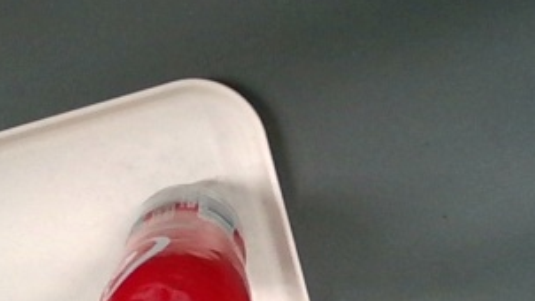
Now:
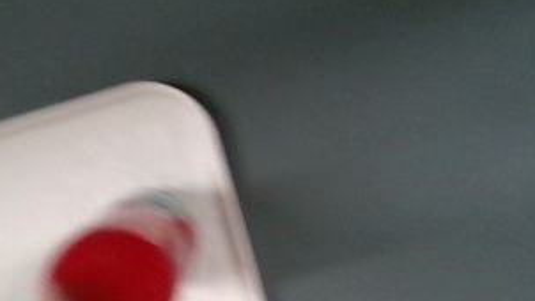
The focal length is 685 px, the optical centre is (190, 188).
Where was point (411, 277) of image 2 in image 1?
[475, 293]
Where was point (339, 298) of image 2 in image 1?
out of view
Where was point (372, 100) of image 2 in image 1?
[436, 101]
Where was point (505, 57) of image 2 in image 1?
out of view
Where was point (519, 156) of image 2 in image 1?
out of view
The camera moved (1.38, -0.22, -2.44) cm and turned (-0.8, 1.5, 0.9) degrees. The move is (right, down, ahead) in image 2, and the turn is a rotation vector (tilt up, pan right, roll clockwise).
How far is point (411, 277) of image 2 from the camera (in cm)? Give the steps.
Same point in image 1: (475, 293)
Lens distortion: small
Without the rotation = (475, 293) rotated by (0.8, -1.5, -0.9) degrees = (455, 278)
Parallax in x = 455 - 411 = 44 px
Pixels from centre = 455 - 190 = 265 px
Depth = (focal length · move right - pixels from centre · move ahead) / parallax = (685 · 1.38 - 265 · (-2.44)) / 44 = (945.3 - (-646.6)) / 44 = 1591.9 / 44 = 36.2 cm
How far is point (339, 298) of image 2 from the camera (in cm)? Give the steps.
Same point in image 1: out of view, so can't triangulate
Depth ≈ 35.6 cm
